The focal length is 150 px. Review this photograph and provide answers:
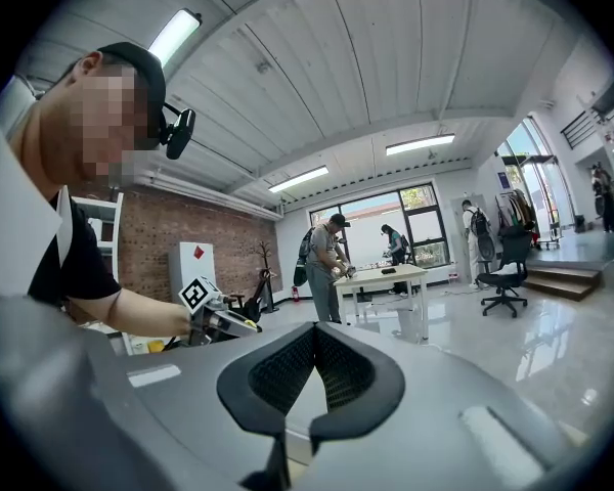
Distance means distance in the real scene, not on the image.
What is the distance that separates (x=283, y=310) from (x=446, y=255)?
4.25 m

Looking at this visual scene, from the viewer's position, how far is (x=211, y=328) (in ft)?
0.94

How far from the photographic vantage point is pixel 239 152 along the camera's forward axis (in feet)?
7.05

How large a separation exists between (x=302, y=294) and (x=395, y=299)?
99.82 inches

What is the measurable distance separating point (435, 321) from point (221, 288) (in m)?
3.56

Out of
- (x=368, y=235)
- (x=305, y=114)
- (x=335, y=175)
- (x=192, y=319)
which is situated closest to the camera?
(x=192, y=319)

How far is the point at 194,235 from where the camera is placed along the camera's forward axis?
249.1cm

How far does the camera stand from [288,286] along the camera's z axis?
456.2 centimetres

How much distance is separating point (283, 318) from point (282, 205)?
3.14 m

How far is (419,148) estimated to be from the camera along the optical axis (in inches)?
92.03

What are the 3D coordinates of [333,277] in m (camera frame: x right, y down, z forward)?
(0.329, 0.409, 1.912)

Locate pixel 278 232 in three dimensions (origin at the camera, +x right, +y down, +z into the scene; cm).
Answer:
(-87.5, -39.8, 475.8)

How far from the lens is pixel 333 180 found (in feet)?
11.48

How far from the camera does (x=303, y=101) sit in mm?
1443

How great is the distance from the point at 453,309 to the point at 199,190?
440.5cm

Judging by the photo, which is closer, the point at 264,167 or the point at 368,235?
the point at 264,167

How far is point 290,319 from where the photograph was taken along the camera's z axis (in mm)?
2834

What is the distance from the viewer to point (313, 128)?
1.89 meters

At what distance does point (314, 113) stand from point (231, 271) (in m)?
3.19

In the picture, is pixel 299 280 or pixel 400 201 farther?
pixel 400 201

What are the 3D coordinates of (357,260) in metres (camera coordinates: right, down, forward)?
(1.340, 0.395, 3.946)

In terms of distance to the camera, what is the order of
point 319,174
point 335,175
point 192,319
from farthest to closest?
point 335,175 > point 319,174 > point 192,319

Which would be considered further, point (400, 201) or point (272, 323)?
point (400, 201)
